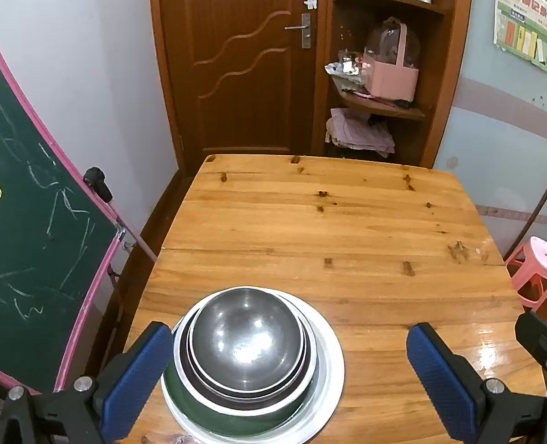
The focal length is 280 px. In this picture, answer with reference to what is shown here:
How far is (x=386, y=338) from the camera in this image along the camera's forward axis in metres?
0.340

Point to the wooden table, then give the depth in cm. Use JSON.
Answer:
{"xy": [333, 228], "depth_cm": 49.9}

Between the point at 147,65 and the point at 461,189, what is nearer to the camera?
the point at 461,189

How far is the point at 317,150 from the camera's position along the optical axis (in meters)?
1.631

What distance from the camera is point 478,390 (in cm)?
5.5

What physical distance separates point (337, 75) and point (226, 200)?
96.2 cm

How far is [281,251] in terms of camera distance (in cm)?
46.4

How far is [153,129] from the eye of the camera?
1.393 metres

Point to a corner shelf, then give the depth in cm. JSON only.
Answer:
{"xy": [381, 108], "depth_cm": 87.1}

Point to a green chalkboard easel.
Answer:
[1, 219]

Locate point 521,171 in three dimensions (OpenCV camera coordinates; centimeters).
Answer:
(107.4, -25.2, 85.7)

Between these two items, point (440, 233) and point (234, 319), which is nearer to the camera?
point (234, 319)

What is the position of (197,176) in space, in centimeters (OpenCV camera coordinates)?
(-17.8, -11.0, 63.9)

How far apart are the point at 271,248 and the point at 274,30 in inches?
49.18

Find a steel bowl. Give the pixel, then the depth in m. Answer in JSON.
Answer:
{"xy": [246, 341], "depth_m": 0.259}

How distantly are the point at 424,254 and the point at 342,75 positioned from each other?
3.355 feet

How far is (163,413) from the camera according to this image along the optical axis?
0.889 feet

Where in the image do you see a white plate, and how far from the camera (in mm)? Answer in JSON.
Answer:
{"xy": [330, 373], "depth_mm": 294}

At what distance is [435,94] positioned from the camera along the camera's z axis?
0.752m

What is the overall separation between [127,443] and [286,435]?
0.206 m

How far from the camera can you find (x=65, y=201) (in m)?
0.533

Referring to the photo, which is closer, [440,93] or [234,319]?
[234,319]
